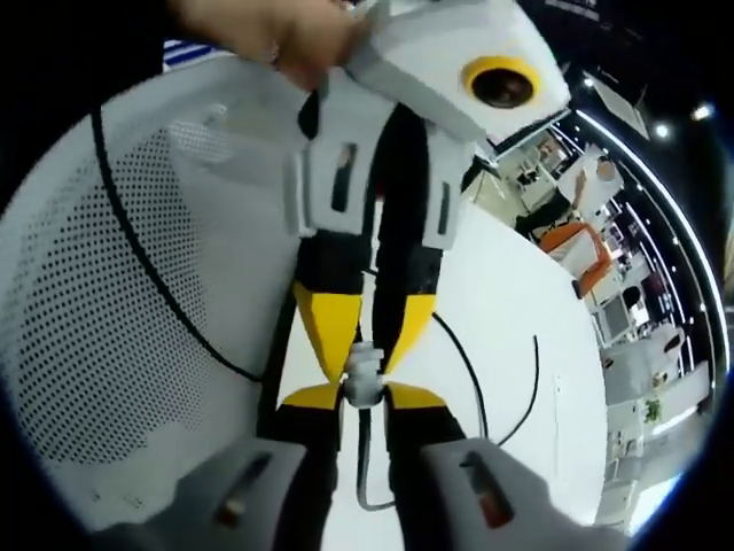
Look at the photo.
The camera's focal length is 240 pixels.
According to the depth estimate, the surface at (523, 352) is 39.8 cm from the camera.
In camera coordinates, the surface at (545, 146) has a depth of 381.5 cm.
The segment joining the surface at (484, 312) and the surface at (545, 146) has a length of 601.1 cm.
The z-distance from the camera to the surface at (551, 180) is 297.9 cm.
